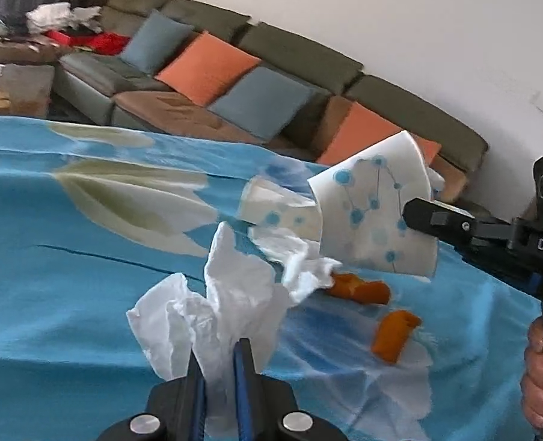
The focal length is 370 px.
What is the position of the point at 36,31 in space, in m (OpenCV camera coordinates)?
(-1.605, -1.427, 2.003)

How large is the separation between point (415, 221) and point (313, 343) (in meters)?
0.10

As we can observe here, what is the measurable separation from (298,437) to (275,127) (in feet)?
5.19

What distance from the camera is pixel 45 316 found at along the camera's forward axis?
0.15 metres

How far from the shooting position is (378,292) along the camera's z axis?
0.957ft

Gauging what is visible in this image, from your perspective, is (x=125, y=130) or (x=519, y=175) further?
(x=519, y=175)

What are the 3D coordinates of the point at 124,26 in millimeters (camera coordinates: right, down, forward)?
(-970, -1394, 2191)

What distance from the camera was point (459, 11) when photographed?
142.4cm

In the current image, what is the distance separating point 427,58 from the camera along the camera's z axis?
1568 mm

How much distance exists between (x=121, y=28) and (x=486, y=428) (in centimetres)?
275.6

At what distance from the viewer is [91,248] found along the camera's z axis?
0.678 ft

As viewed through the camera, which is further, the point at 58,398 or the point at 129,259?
the point at 129,259

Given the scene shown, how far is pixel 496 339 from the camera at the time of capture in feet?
1.13

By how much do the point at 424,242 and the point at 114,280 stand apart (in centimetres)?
19.7

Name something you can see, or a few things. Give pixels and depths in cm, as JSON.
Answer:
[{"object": "crumpled white tissue", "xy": [214, 309], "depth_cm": 12.3}]

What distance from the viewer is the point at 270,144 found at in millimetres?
1544

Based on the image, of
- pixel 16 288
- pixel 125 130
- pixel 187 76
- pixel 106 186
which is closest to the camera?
pixel 16 288

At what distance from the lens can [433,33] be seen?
4.999 feet
